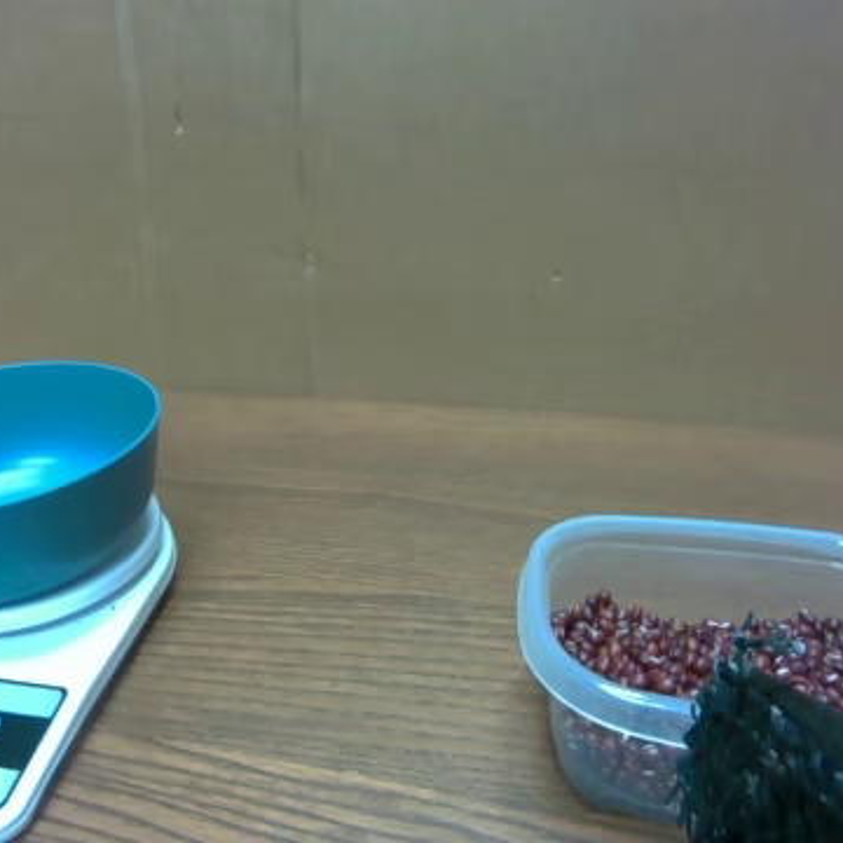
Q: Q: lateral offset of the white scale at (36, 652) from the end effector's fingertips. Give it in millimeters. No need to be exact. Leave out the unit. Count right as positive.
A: -135
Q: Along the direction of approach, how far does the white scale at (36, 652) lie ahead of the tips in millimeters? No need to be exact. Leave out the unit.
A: 194
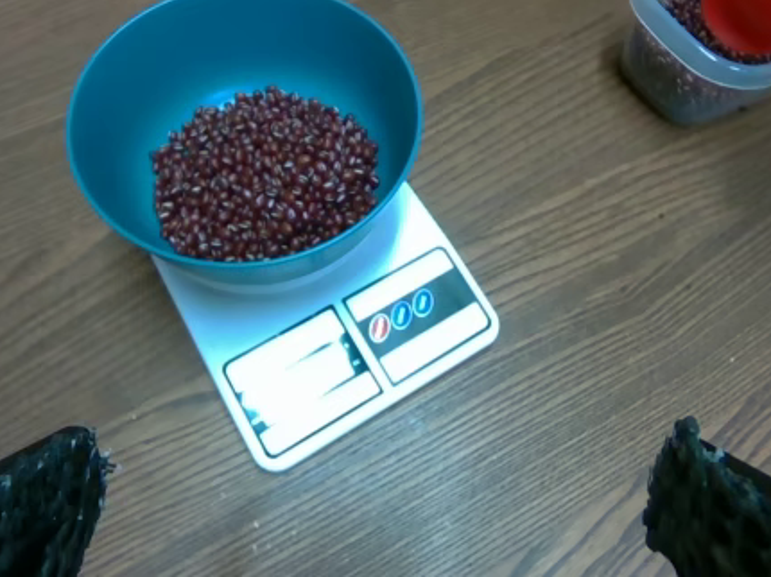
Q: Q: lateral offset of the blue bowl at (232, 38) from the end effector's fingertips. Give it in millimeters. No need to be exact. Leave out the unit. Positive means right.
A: -89
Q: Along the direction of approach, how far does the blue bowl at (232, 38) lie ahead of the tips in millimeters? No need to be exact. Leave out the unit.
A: 281
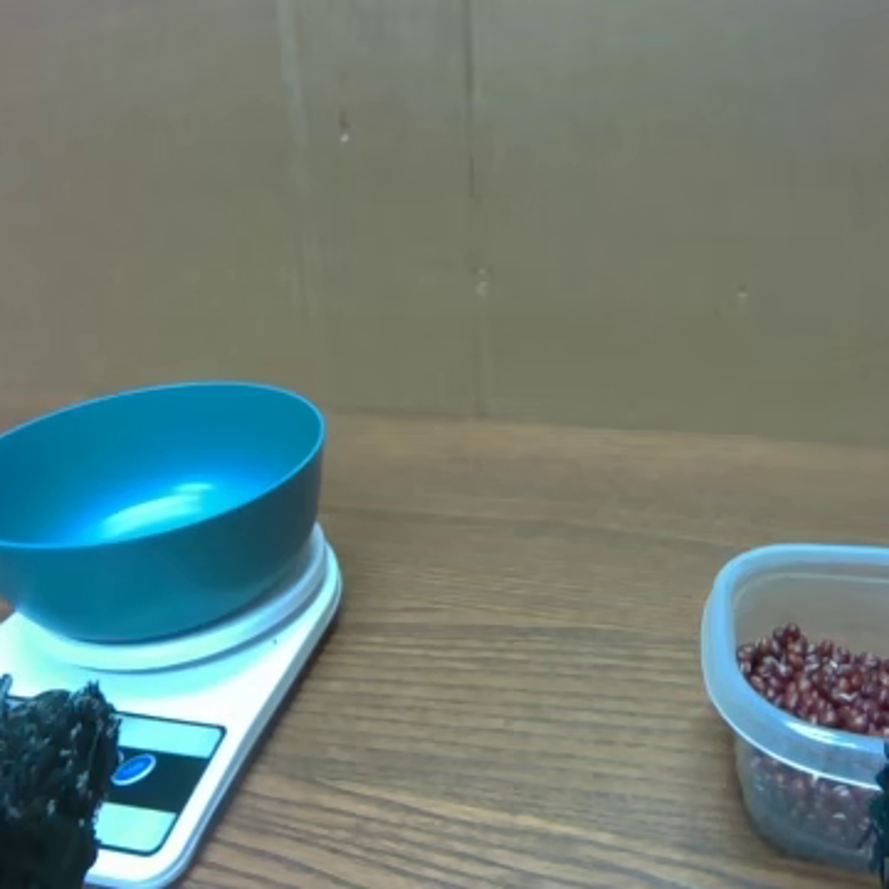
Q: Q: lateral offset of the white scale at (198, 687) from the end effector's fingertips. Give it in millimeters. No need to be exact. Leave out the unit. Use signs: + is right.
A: -133
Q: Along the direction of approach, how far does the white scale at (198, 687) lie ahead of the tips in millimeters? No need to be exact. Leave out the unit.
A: 194
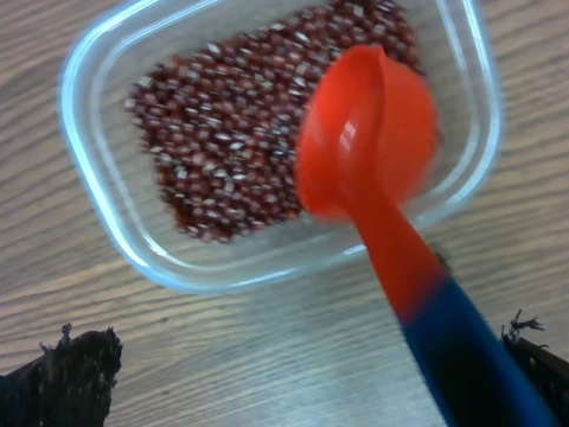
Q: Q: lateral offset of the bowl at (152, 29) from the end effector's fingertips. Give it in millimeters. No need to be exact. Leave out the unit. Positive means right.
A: -60
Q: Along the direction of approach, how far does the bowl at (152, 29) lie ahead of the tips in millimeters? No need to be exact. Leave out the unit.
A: 88
